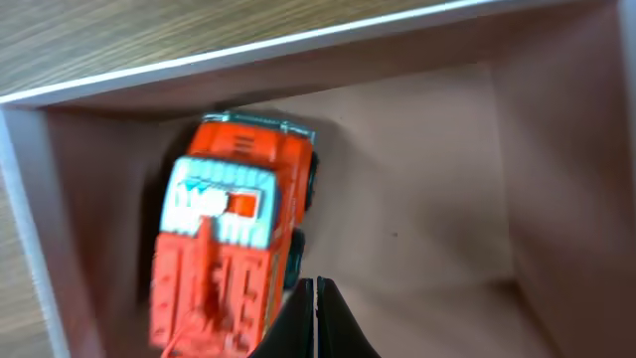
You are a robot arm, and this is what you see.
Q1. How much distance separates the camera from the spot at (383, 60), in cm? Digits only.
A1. 13.0

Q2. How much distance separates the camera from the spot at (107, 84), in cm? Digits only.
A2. 10.4

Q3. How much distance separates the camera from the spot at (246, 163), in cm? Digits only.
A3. 12.8

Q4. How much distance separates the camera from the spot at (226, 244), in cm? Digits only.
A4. 12.0

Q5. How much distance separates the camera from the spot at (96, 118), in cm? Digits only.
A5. 13.7

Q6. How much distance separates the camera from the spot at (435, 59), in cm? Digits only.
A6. 14.6

